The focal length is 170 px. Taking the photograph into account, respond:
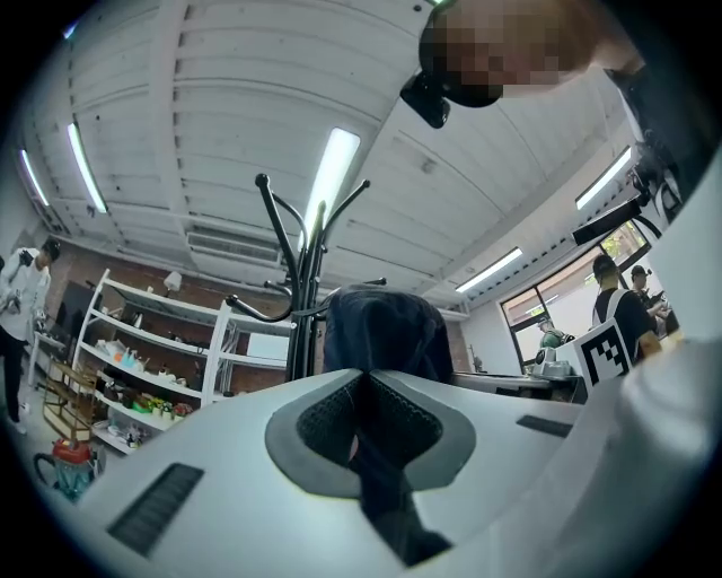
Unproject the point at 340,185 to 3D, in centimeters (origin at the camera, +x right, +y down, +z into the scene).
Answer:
(-18.4, -76.2, 116.5)

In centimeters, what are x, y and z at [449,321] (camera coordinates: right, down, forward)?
(217.6, 87.0, 409.2)

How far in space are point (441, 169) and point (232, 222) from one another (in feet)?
7.48

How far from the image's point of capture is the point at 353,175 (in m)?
1.39

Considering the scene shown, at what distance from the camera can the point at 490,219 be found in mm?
1845

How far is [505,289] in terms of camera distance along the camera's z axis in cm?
320.3

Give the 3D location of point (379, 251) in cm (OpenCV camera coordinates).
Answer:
(20.9, -50.9, 236.8)

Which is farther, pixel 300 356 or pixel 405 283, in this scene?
pixel 405 283

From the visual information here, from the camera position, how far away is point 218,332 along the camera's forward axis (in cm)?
137.8

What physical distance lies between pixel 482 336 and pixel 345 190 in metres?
4.26

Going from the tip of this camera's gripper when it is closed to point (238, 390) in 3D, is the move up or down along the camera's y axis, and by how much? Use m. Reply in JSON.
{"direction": "down", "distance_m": 1.217}

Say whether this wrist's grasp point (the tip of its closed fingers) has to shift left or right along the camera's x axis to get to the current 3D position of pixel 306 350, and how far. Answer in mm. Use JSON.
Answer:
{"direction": "left", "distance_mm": 105}

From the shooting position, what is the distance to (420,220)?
6.282 ft

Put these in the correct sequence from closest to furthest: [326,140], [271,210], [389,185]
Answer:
[271,210], [326,140], [389,185]

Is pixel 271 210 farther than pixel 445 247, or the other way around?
pixel 445 247

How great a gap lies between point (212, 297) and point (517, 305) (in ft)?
19.16

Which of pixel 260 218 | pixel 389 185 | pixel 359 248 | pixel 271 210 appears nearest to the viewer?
pixel 271 210

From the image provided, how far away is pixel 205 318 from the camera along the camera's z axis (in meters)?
1.60

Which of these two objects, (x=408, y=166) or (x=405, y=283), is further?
(x=405, y=283)

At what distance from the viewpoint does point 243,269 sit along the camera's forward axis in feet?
6.60

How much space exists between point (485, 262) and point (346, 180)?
2.63 metres

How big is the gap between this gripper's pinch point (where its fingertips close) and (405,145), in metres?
1.69

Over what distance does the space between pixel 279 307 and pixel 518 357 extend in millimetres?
4863

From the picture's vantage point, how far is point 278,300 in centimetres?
248.3

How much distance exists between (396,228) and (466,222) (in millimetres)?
917

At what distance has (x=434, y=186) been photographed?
152.7 centimetres

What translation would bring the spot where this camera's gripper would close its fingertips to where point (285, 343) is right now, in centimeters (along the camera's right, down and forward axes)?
(-85.2, 55.3, 158.3)
